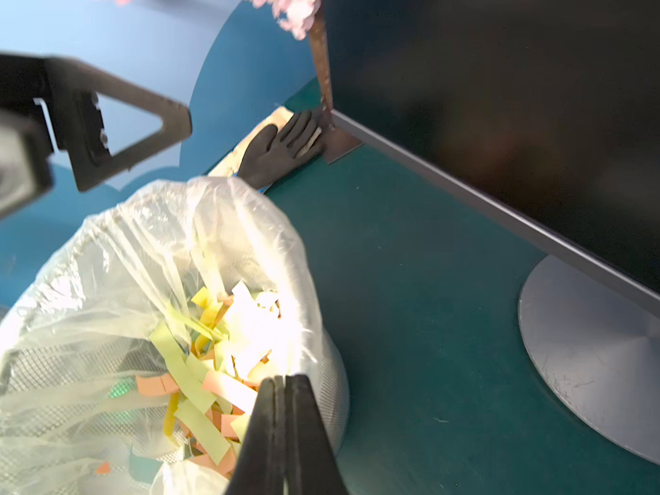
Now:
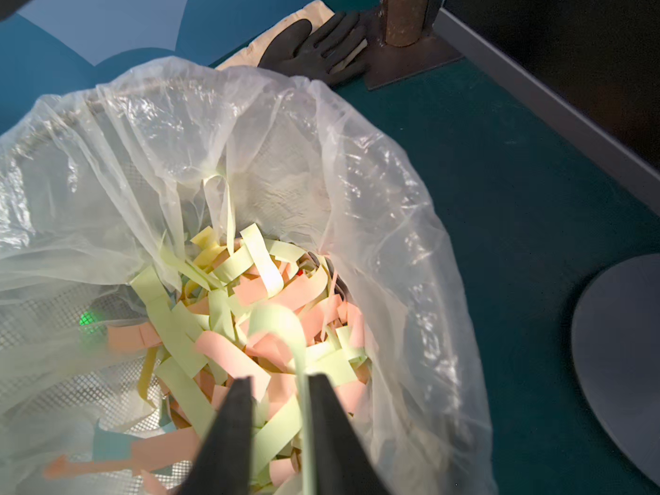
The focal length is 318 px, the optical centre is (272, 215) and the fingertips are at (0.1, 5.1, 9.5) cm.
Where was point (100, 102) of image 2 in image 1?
[119, 214]
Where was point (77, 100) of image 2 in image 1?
[106, 215]
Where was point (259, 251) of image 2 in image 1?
[247, 301]
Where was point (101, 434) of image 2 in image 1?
[134, 457]
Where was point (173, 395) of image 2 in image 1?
[192, 434]
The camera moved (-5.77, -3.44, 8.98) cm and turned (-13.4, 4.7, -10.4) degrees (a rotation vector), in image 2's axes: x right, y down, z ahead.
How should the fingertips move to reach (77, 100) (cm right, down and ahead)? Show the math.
In image 1: (106, 215)
Lens distortion: small
With the camera's turn undone = (106, 215) rotated by (13.4, -4.7, 10.4) degrees = (74, 102)
Parallax in x = 74 - 77 = -3 px, too small to triangulate
Estimated depth ~ 16.0 cm
Right of the camera ~ -9.9 cm
Down from the camera ~ -5.4 cm
From the fingertips = (right, down, depth) - fingertips = (-9.9, -5.4, 16.0) - (0.1, 5.1, 9.5) = (-10.0, -10.5, 6.5) cm
Between the fingers? no
